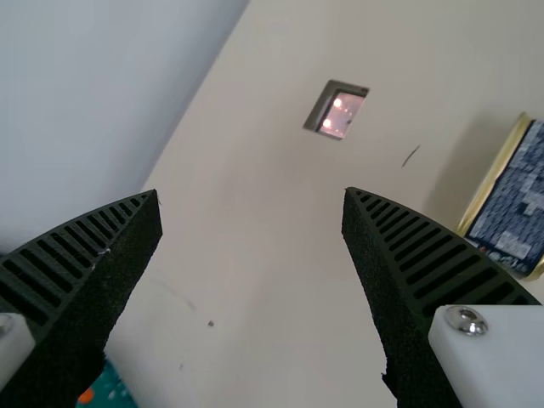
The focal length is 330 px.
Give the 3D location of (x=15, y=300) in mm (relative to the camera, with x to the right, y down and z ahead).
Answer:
(-60, 24, 77)

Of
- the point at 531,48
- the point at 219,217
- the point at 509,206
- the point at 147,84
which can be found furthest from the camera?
the point at 147,84

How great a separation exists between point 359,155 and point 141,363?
343 mm

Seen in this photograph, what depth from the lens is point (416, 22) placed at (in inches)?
13.33

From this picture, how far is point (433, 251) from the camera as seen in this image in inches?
3.70

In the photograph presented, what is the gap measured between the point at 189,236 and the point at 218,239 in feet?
0.157

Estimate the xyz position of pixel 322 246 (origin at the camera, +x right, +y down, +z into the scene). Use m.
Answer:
(0.048, 0.045, 0.319)

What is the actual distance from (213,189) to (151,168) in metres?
0.170

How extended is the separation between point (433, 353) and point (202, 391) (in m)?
0.334

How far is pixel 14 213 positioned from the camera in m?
0.419

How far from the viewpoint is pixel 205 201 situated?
416mm

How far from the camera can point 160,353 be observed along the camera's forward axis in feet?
1.245

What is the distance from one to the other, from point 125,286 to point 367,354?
229 millimetres

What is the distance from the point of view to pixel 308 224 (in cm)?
33.3

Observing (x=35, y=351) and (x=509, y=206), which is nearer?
(x=35, y=351)

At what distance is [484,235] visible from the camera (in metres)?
0.206

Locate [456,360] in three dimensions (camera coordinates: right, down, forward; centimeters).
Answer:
(3.4, 3.0, 6.0)

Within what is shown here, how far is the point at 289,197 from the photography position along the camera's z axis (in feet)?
1.165

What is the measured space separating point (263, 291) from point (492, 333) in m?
0.286

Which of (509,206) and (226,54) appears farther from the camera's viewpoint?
(226,54)

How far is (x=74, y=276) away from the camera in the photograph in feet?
0.277

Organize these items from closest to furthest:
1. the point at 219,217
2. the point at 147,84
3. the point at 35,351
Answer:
1. the point at 35,351
2. the point at 219,217
3. the point at 147,84

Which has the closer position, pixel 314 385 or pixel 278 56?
pixel 314 385
